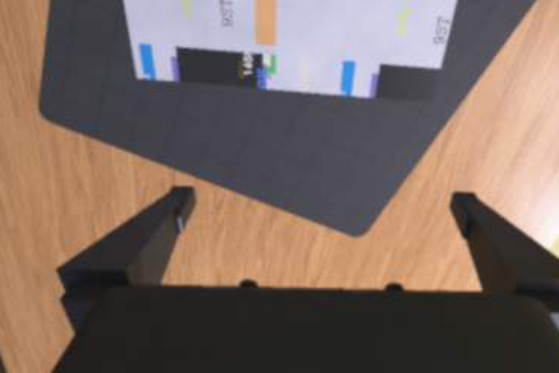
Q: Along the tool's pointing axis, how far past the tip is the spot at column 12, row 63?
A: 0.139 m B: 0.466 m C: 0.852 m D: 0.254 m
A: D
Q: What lateral offset separates the spot at column 11, row 86 from the gripper's fingertips?
A: 0.323 m right B: 0.323 m left
A: B
Q: How far is it, along the gripper's heading, from the fingertips to the spot at column 11, row 86?
A: 0.085 m B: 0.147 m C: 0.255 m D: 0.444 m
A: C
Q: right of the claw: the spot at column 12, row 63?
A: Yes B: No
A: B
